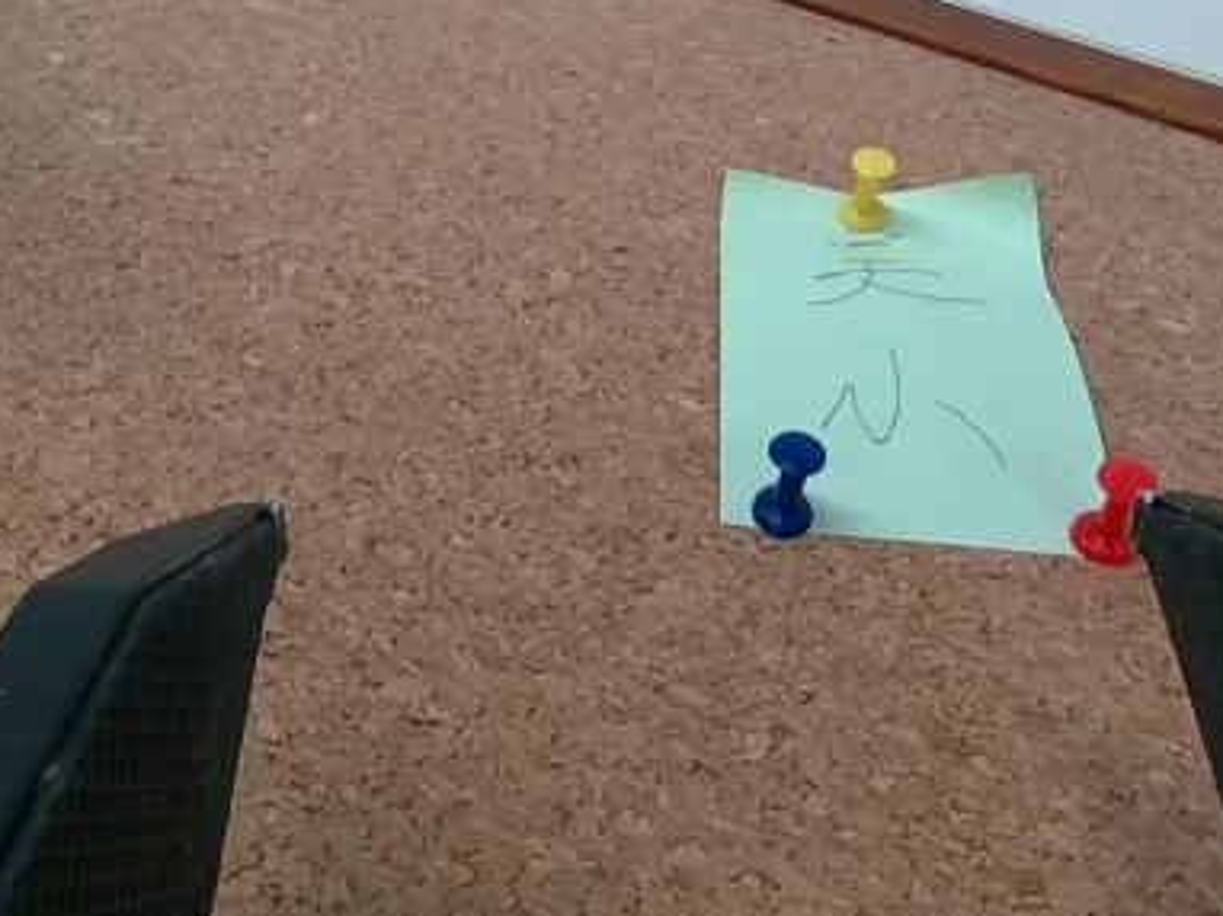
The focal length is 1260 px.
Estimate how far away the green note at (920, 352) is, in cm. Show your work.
Actual span ≈ 5.2 cm
Edge pixels: (718, 352), (1077, 352)
Span in the image = 1077 − 718 = 359 px
Distance = focal length × actual span ÷ span in the image = 1260 × 5.2 ÷ 359 = 18.3 cm
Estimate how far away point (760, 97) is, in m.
0.231
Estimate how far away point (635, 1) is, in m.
0.258
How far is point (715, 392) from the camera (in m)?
0.170
